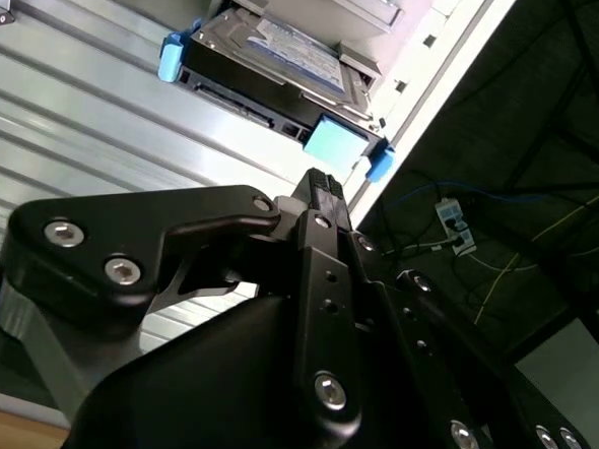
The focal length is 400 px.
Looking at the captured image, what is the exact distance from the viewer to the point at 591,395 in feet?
4.524

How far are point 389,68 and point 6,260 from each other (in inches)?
12.13

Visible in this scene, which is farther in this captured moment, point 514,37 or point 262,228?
point 514,37

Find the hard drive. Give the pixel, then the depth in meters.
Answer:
(277, 56), 0.211 meters

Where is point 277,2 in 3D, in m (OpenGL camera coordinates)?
(-0.016, 0.163, -0.293)

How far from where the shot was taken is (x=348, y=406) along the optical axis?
0.064 m

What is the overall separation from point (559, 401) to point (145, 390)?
1.853m

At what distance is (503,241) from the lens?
4.399ft

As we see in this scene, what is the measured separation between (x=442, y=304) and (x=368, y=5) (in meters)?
0.248

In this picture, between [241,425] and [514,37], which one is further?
[514,37]

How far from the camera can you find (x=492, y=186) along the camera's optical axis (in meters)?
1.274

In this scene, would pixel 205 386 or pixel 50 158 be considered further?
pixel 50 158

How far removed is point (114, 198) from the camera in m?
0.086

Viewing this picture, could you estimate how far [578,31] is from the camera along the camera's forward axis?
0.988m

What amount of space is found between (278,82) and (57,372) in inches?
5.91

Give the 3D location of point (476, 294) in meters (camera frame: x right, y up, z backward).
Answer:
(0.671, -0.264, -1.517)

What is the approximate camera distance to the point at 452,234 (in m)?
1.357

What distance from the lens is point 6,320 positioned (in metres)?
0.075
